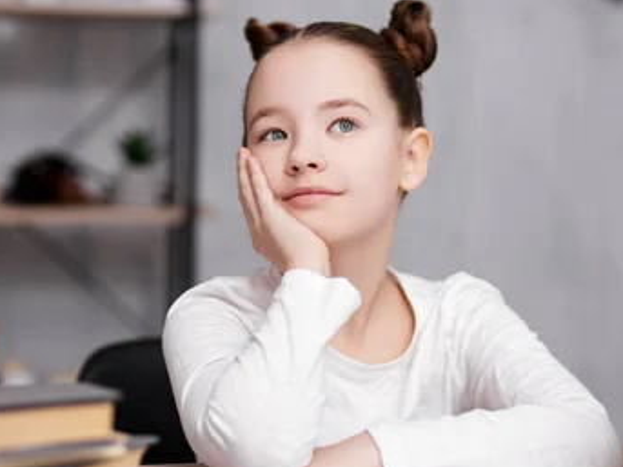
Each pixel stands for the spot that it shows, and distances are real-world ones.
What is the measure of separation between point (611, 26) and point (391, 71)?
7.50 ft

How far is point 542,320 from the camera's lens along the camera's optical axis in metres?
3.51

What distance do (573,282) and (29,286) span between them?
60.5 inches

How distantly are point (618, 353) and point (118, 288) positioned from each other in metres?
1.46

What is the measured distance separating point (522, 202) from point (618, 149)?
0.33 metres

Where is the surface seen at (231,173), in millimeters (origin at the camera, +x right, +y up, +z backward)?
(-219, 164, -3334)

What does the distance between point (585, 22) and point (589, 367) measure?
1.00 m

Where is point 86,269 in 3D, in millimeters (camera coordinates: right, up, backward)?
(-610, -99, -3297)

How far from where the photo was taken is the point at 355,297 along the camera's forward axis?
1.15m

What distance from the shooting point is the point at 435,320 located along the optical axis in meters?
1.44

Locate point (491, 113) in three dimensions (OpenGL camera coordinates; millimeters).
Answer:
(511, 340, -3453)

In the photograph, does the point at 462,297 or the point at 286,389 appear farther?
the point at 462,297

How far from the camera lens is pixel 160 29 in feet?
10.7

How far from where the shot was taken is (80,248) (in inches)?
130

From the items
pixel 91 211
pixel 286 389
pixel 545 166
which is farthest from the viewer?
pixel 545 166

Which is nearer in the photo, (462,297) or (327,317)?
(327,317)

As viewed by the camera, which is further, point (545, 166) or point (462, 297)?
point (545, 166)

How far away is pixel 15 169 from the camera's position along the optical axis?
3.03 metres

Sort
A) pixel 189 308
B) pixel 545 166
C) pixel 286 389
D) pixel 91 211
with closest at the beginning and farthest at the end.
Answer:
1. pixel 286 389
2. pixel 189 308
3. pixel 91 211
4. pixel 545 166

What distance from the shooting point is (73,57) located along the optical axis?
327cm

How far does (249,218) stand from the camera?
1265 mm

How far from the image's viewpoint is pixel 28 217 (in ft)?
9.40

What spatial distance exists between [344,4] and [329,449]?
2.45 m
